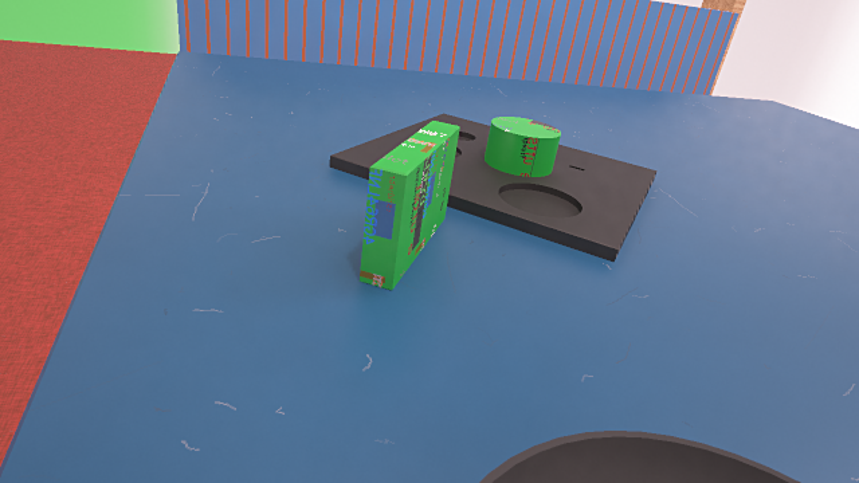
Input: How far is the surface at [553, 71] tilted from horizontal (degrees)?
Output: 90
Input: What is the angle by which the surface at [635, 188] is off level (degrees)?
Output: 0
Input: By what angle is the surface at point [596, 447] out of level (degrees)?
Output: 77
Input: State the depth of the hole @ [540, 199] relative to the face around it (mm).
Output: 5
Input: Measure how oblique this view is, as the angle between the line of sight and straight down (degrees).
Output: 63
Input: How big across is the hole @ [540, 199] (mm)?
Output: 54
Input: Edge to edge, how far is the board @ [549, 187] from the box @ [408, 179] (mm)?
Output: 19
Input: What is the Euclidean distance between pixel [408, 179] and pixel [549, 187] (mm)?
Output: 172
